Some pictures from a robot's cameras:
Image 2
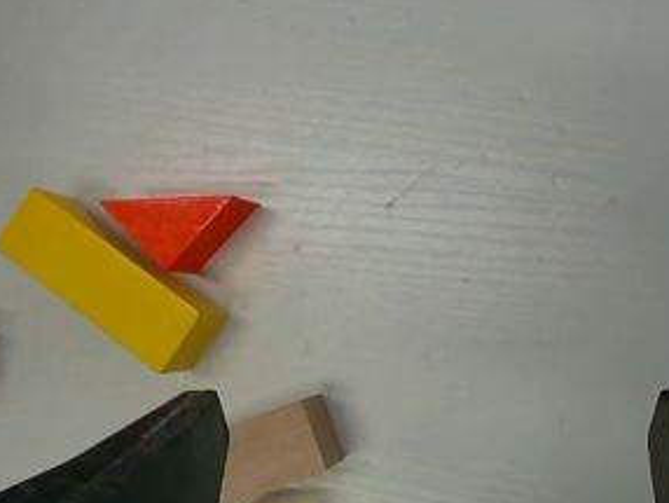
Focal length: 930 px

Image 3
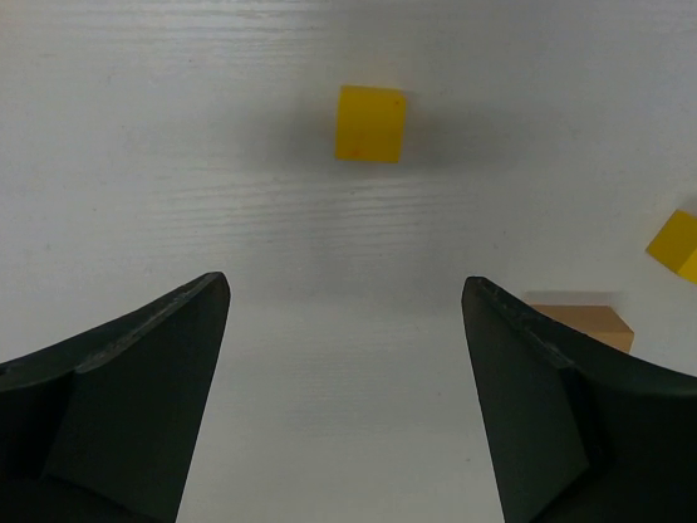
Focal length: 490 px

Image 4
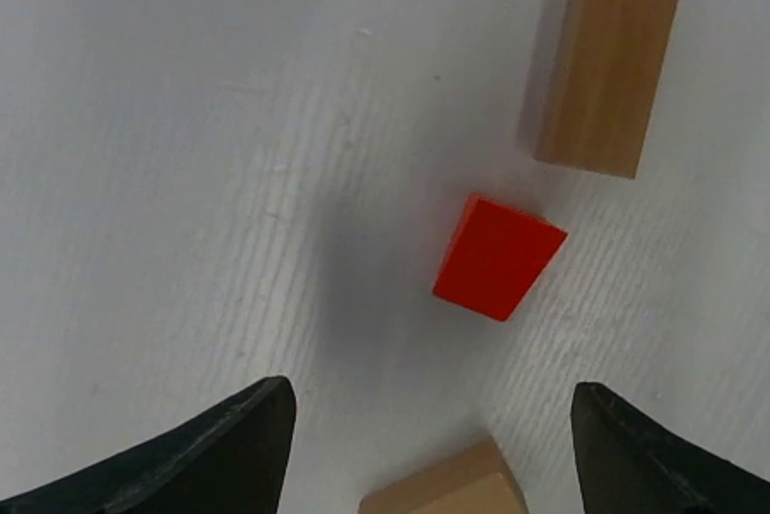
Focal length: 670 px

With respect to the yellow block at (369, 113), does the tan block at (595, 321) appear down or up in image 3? down
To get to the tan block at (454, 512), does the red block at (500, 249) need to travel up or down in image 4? down
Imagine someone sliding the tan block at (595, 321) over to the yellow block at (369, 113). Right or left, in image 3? left
